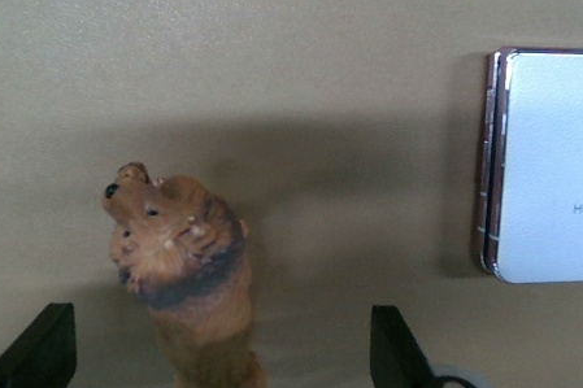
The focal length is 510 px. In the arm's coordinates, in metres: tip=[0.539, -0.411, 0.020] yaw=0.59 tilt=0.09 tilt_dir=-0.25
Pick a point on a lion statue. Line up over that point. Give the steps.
Lion statue: at (185, 296)
Going straight down, the gripper lands at: (224, 316)
Gap right in the image ≈ -0.009 m
Gap up in the image ≈ 0.026 m
Image right, in the arm's axes = (cos(yaw), sin(yaw)) = (cos(0.59), sin(0.59)) = (0.831, 0.556)
Image up, in the arm's axes = (-sin(yaw), cos(yaw)) = (-0.556, 0.831)
Move = gap right · image right + gap up · image up = -0.009 · (0.831, 0.556) + 0.026 · (-0.556, 0.831) = (-0.022, 0.017) m
New position = tip + move = (0.539, -0.411) + (-0.022, 0.017) = (0.517, -0.394) m
Distance to move = √((-0.022)² + 0.017²) = 0.028 m
Lined up before moving (within 0.02 m)? 0.028 ≥ 0.02, so no
